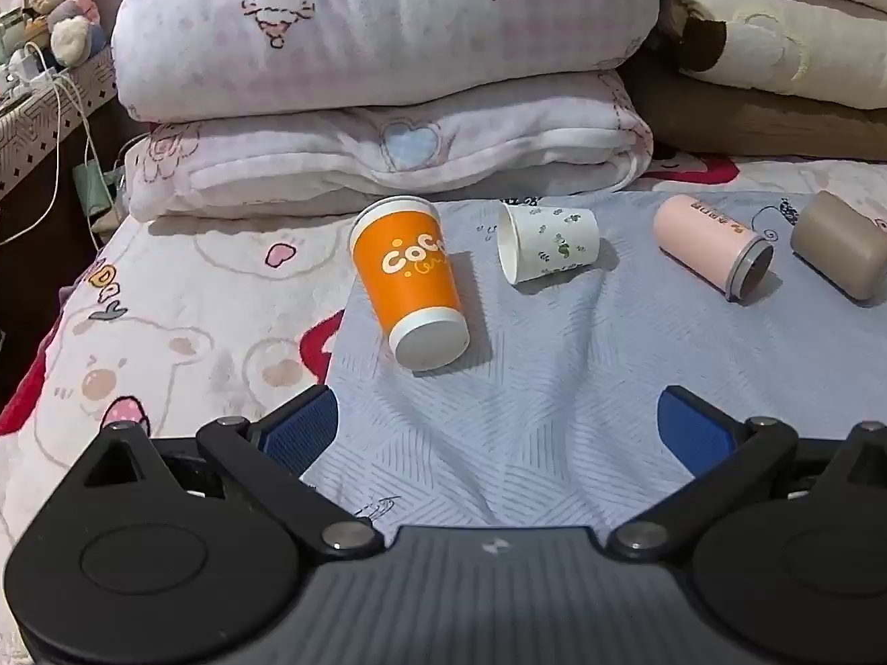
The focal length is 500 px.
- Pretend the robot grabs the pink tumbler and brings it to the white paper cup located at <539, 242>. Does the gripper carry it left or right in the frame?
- Left.
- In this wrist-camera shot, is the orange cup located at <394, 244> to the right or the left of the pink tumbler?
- Left.
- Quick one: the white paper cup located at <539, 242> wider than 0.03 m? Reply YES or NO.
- YES.
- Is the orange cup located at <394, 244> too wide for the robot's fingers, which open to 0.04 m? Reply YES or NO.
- YES.
